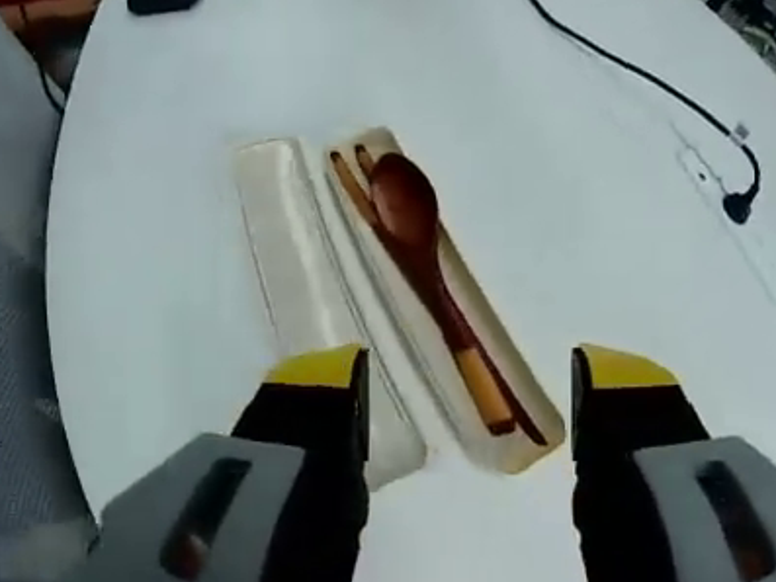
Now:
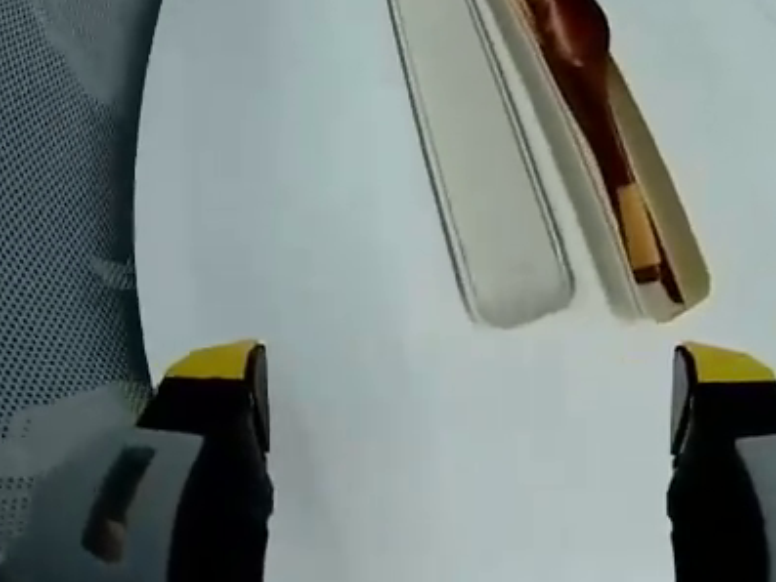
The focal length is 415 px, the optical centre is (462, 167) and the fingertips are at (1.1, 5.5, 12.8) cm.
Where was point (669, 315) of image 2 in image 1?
[528, 461]
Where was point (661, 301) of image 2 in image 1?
[522, 448]
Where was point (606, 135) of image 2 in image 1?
[441, 307]
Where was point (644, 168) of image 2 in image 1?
[485, 330]
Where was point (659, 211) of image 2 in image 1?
[507, 367]
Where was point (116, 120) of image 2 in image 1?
[30, 270]
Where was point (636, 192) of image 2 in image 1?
[477, 354]
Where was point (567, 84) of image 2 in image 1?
[401, 263]
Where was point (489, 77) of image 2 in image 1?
[326, 265]
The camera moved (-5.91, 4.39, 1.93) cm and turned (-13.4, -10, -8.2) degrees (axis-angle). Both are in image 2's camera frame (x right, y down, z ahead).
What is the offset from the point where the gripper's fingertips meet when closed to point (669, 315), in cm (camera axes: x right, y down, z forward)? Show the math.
Same point in image 1: (528, 461)
Lens distortion: too large to triangulate
Estimated depth ≈ 17.8 cm
Right of the camera ≈ 10.3 cm
Down from the camera ≈ 7.4 cm
From the fingertips = (right, down, depth) - fingertips = (10.3, 7.4, 17.8) - (1.1, 5.5, 12.8) = (9.2, 1.9, 5.0) cm
If I closed now, would that point be between the fingertips? no
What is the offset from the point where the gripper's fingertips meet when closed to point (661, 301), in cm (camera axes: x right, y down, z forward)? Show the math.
Same point in image 1: (522, 448)
Lens distortion: too large to triangulate
Estimated depth ≈ 18.7 cm
Right of the camera ≈ 10.2 cm
Down from the camera ≈ 6.9 cm
From the fingertips = (right, down, depth) - fingertips = (10.2, 6.9, 18.7) - (1.1, 5.5, 12.8) = (9.1, 1.4, 5.9) cm
If I closed now, would that point be between the fingertips? no
